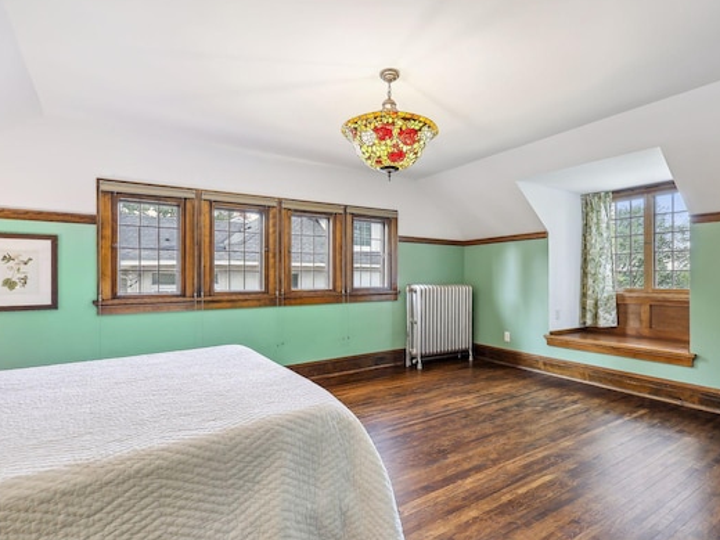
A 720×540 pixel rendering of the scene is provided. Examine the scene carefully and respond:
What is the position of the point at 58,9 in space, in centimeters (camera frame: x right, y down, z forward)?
(-134, -117, 186)

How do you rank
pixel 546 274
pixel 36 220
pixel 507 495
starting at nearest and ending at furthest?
pixel 507 495 → pixel 36 220 → pixel 546 274

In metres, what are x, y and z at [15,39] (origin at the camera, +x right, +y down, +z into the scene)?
(-1.71, -1.15, 2.08)

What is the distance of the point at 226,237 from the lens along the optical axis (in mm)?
3899

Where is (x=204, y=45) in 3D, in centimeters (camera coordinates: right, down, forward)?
(-81, -117, 212)

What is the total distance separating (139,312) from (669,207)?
17.1 feet

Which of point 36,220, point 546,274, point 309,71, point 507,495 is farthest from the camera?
point 546,274

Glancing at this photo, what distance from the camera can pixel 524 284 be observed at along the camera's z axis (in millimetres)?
4665

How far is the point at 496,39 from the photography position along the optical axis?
6.50 ft

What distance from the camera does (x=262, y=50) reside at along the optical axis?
2.16 meters

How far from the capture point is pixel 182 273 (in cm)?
368

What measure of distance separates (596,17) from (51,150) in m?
3.71

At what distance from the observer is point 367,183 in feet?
15.1

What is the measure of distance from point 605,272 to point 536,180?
4.63 ft

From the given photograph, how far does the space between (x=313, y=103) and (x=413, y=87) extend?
71cm

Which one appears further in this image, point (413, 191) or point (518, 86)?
point (413, 191)

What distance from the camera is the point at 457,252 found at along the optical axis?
547 cm

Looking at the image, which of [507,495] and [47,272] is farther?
[47,272]

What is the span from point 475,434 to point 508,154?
2.59 metres

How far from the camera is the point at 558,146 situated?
3.38 m

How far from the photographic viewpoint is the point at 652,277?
4070 millimetres

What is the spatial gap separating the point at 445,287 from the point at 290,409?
12.4 feet

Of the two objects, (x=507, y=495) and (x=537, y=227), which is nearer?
(x=507, y=495)
